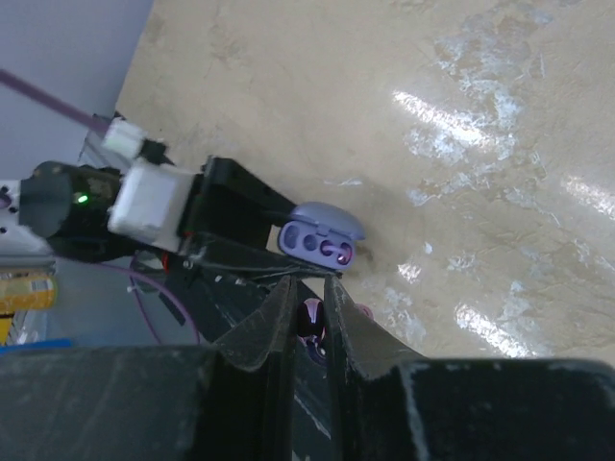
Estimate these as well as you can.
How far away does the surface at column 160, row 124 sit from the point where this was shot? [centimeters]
The surface at column 160, row 124 sits about 56.8 centimeters away.

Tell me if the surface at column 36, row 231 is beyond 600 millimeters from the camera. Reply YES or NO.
NO

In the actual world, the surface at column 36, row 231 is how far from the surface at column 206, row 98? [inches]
I'd say 12.3 inches.

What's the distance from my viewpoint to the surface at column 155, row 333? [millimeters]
Its depth is about 541 millimeters.

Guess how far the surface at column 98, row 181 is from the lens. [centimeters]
27.3 centimeters.

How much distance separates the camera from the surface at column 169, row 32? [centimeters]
It's 56.7 centimeters away.

